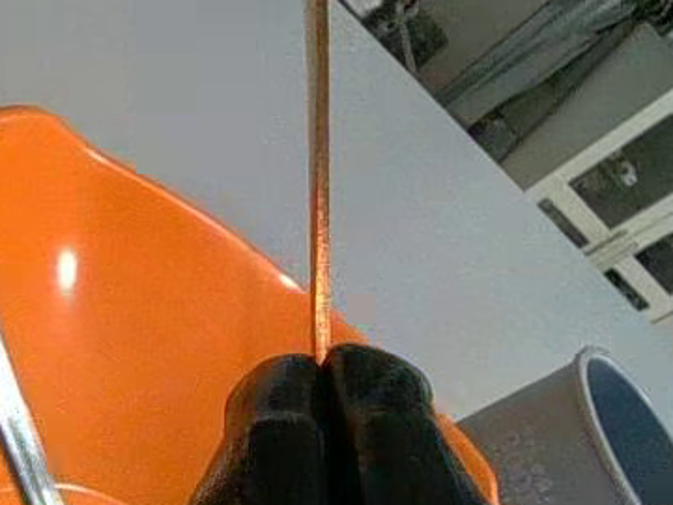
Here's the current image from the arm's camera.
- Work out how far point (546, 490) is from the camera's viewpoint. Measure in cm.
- 24.7 cm
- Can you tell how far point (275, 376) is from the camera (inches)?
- 3.7 in
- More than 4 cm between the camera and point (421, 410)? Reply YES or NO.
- YES
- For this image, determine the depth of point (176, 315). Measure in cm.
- 18.0 cm
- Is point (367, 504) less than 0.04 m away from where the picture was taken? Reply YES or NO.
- NO
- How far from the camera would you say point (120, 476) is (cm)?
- 18.1 cm
